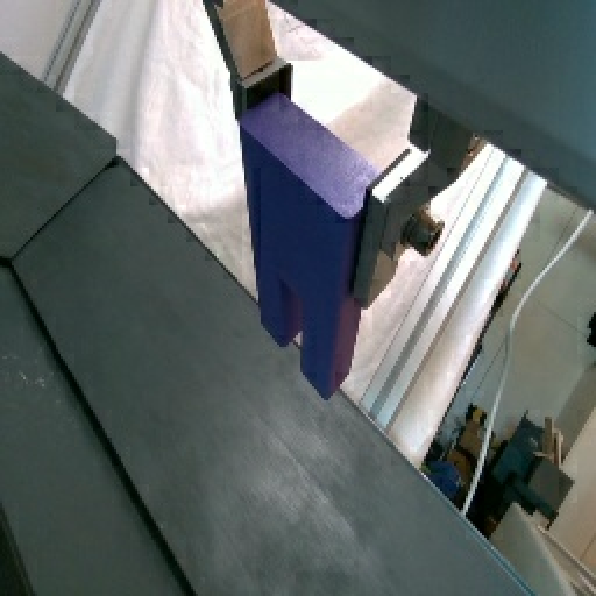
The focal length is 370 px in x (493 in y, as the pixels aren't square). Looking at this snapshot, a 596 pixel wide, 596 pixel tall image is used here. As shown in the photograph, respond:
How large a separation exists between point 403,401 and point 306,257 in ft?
1.101

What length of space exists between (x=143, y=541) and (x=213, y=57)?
2.104 feet

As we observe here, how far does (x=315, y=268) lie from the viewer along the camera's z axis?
13.4 centimetres

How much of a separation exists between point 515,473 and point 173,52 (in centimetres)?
406.5

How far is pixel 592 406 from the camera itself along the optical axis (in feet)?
11.865

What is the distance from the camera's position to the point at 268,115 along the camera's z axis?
0.131 m

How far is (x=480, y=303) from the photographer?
41.2 cm

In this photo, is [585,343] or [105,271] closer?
[105,271]

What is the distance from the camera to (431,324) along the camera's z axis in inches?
16.43

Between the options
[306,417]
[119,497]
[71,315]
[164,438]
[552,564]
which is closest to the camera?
[119,497]

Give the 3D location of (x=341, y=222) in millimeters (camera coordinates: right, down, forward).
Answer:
(15, -18, 111)

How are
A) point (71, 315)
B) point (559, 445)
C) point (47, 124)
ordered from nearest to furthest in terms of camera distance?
point (71, 315)
point (47, 124)
point (559, 445)

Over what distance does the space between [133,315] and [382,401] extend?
11.90 inches

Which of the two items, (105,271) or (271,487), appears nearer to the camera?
(271,487)

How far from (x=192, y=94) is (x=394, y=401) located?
556mm

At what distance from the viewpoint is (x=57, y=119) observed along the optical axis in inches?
20.68

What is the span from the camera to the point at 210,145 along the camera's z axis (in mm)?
643

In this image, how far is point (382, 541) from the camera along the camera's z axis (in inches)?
12.34

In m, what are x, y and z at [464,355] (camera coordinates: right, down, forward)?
(0.198, 0.047, 0.415)

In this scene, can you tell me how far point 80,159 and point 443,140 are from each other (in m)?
0.603

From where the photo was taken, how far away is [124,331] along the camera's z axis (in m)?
0.410

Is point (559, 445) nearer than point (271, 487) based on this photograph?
No

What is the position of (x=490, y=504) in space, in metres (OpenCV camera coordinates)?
(1.930, 1.482, 3.501)
